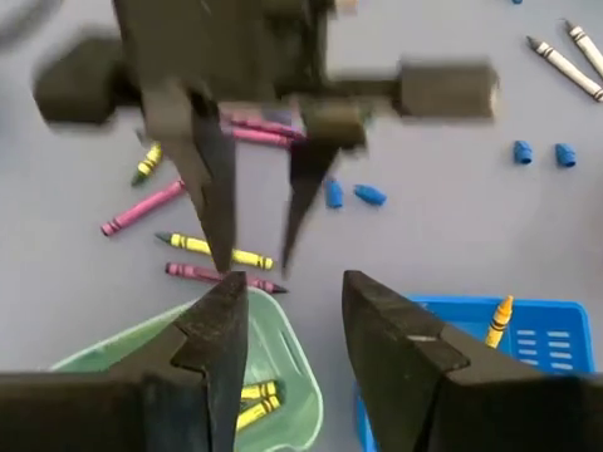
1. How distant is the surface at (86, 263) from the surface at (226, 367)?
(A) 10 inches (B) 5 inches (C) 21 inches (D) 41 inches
(A)
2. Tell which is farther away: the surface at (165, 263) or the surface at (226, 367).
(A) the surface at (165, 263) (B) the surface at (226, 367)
(A)
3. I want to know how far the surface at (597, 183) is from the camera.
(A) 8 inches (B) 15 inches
(B)
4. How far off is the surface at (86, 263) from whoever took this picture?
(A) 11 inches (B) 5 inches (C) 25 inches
(A)
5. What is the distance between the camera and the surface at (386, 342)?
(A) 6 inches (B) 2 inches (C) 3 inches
(C)
